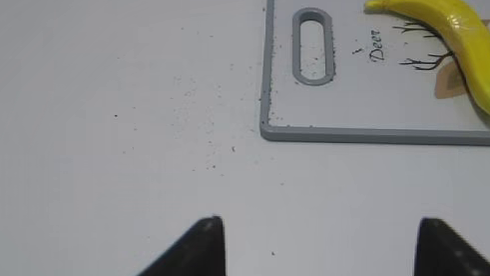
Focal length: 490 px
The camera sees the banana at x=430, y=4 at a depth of 0.484 m.
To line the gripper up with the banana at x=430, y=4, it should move 0.112 m right and 0.014 m up.
